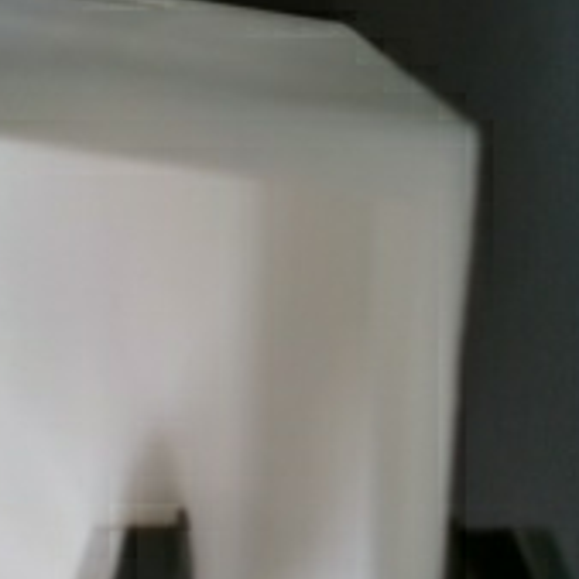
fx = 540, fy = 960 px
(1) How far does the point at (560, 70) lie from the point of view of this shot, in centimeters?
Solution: Around 16.5 cm.
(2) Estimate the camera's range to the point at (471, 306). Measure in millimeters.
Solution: 178 mm from the camera.
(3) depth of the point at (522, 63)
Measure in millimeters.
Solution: Maybe 164 mm.
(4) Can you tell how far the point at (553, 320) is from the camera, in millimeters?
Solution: Its depth is about 179 mm.
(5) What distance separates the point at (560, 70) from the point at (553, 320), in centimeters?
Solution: Estimated: 4.5 cm.
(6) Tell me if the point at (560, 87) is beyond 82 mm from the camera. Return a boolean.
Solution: True
